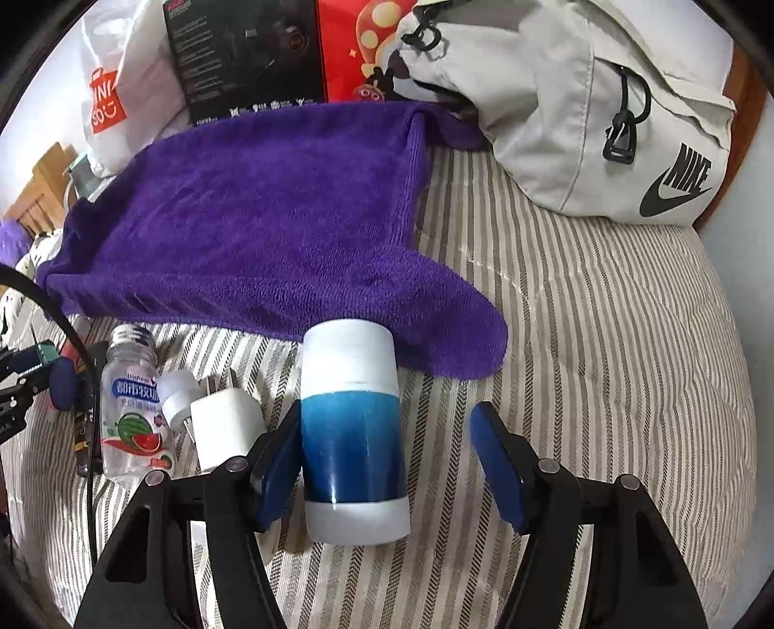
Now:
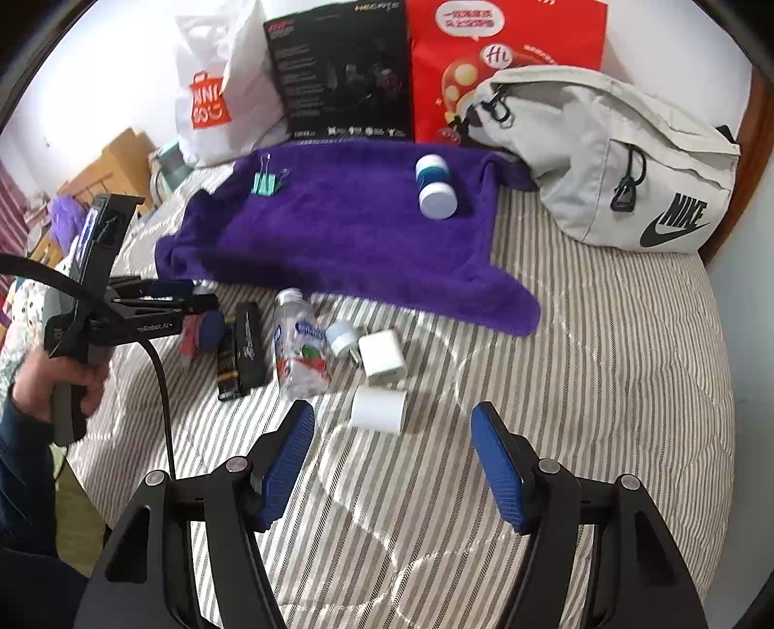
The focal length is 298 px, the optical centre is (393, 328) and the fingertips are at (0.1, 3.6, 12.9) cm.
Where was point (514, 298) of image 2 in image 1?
[458, 311]
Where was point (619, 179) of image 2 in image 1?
[612, 116]
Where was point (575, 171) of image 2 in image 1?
[546, 104]
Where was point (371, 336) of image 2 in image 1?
[208, 398]
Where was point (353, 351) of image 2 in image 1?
[187, 422]
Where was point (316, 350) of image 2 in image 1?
[145, 420]
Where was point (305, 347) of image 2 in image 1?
[125, 418]
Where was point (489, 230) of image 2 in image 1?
[414, 200]
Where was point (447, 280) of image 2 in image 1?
[333, 287]
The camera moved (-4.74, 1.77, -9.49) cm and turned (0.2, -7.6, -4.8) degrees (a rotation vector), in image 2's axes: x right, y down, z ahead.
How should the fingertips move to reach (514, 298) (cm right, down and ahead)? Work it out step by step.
In image 1: (458, 311)
Lens distortion: small
With the camera's turn undone = (458, 311) rotated by (-0.2, 7.6, 4.8) degrees = (502, 319)
Shift in y = 319 - 298 = 21 px
Pixels from centre = 319 - 328 = -9 px
Depth = (focal length * move down - pixels from centre * move ahead) / shift = (298 * 1.77 - (-9) * (-9.49)) / 21 = (527.46 - 85.41) / 21 = 442.05 / 21 = 21.1 cm
Right of the camera ≈ 9.1 cm
Down from the camera ≈ -2.3 cm
From the fingertips = (right, down, depth) - fingertips = (9.1, -2.3, 21.1) - (0.1, 3.6, 12.9) = (9.0, -5.9, 8.2) cm
Between the fingers? no
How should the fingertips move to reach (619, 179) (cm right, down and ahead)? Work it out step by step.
In image 1: (612, 116)
Lens distortion: large, but it has little effect on this depth
With the camera's turn undone = (612, 116) rotated by (-0.2, 7.6, 4.8) degrees = (699, 115)
Shift in x = 699 - 619 = 80 px
Pixels from centre = 699 - 393 = 306 px
Depth = (focal length * move right - pixels from centre * move ahead) / shift = (298 * (-4.74) - 306 * (-9.49)) / 80 = (-1412.52 - (-2903.94)) / 80 = 1491.42 / 80 = 18.6 cm
Right of the camera ≈ 20.6 cm
Down from the camera ≈ -13.6 cm
From the fingertips = (right, down, depth) - fingertips = (20.6, -13.6, 18.6) - (0.1, 3.6, 12.9) = (20.5, -17.2, 5.7) cm
Between the fingers? no
